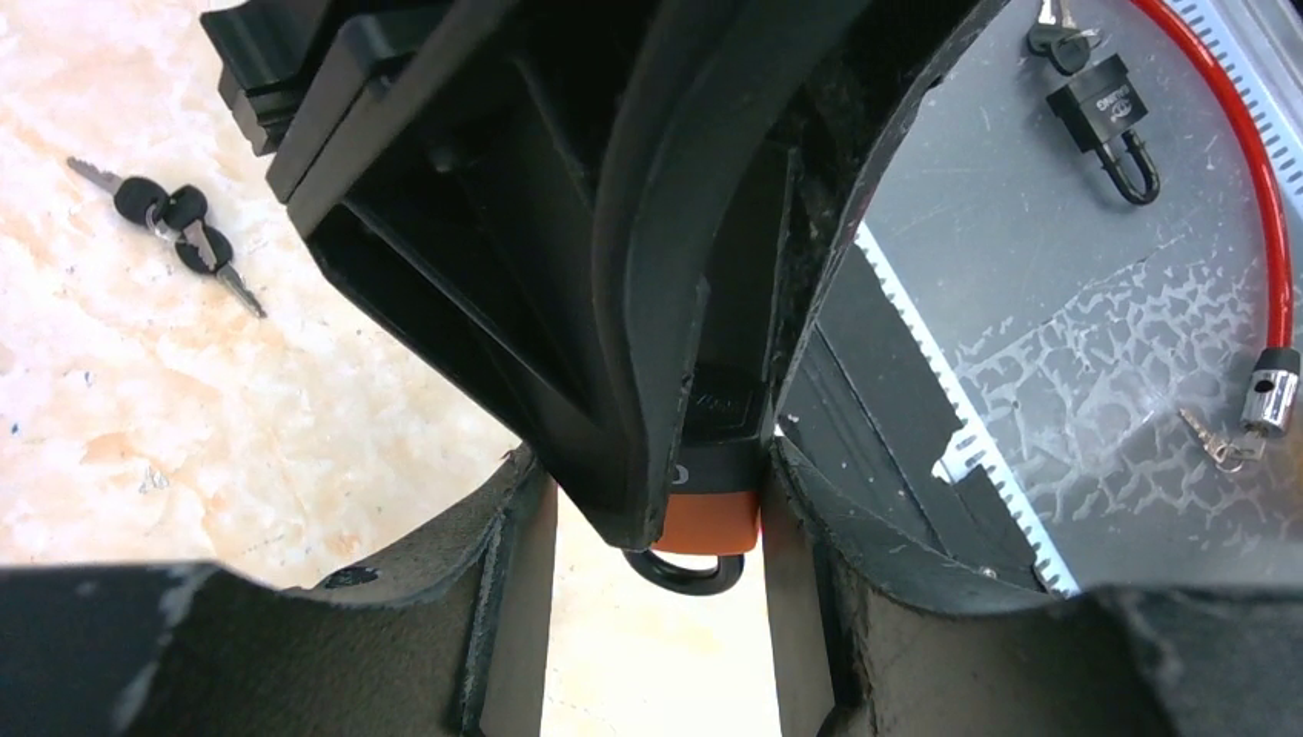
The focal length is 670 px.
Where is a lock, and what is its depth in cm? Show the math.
Position in the image: (1097, 103)
Edge pixels: (1079, 74), (1159, 189)
Span in pixels = √((1159 − 1079)² + (189 − 74)²) = 140 px
True span ≈ 10.0 cm
Distance = focal length × true span ÷ span in pixels = 670 × 10.0 ÷ 140 = 47.9 cm
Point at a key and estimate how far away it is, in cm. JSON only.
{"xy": [137, 192], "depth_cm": 31.7}
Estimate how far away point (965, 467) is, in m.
0.395
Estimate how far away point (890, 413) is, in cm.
39.1
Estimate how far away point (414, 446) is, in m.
0.332
